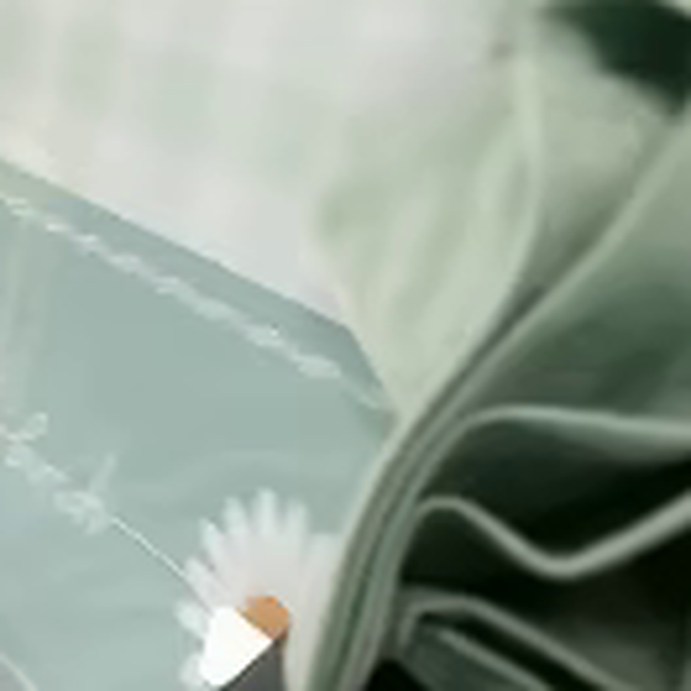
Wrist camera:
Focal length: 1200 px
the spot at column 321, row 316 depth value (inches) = 20.4
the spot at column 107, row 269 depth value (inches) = 25.1
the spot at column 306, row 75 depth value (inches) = 21.0
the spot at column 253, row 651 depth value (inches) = 21.0
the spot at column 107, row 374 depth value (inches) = 24.9
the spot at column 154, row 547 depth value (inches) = 23.4
